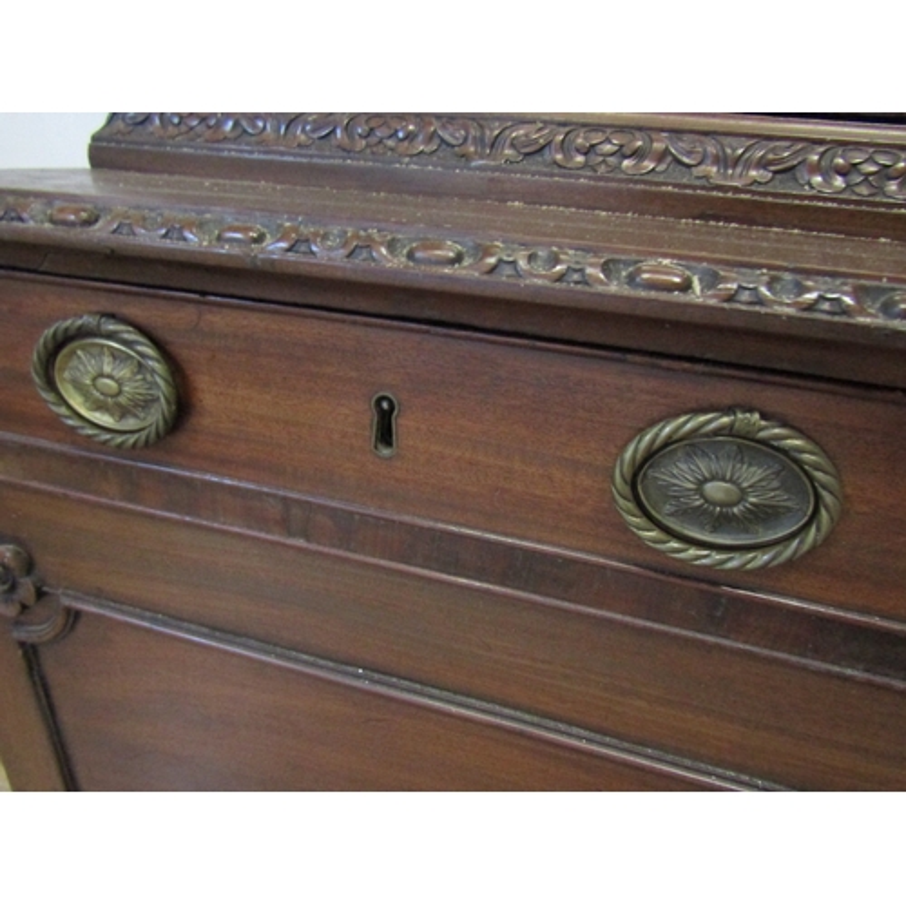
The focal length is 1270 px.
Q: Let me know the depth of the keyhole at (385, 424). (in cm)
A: 51.3
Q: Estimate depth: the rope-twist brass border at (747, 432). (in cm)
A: 45.7
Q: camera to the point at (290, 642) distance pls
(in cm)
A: 59.1
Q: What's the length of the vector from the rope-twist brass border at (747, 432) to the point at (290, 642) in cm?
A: 24.5
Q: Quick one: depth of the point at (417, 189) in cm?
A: 58.4
